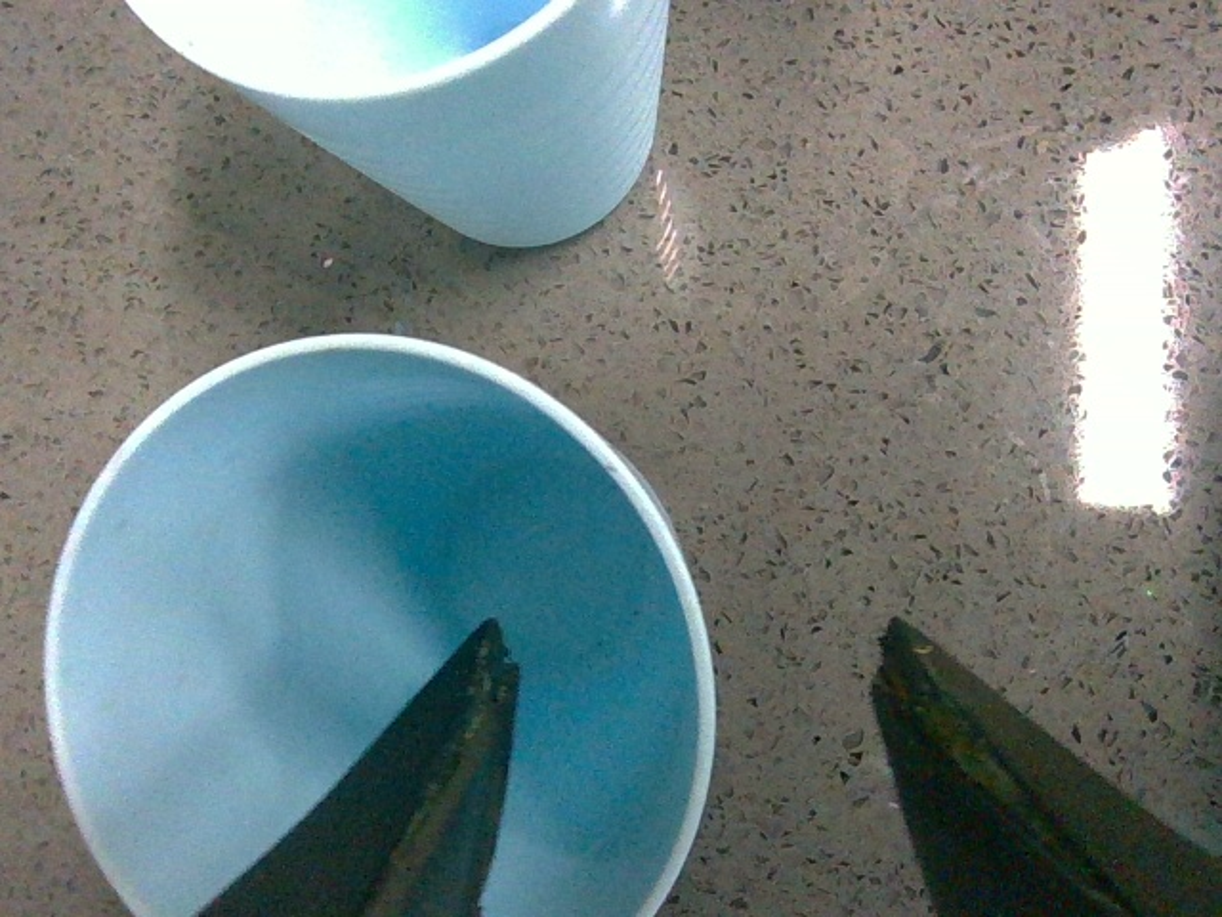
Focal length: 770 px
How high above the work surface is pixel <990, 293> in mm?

0

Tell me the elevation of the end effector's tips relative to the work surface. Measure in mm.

61

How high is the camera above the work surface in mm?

164

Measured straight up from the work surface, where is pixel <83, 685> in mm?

75

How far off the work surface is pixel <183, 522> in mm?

65

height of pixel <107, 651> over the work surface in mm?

72

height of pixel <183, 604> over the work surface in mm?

60

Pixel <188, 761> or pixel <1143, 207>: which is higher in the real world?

pixel <188, 761>

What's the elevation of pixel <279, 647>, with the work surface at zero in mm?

39

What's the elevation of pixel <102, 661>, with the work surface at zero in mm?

73

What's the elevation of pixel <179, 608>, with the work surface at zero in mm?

61

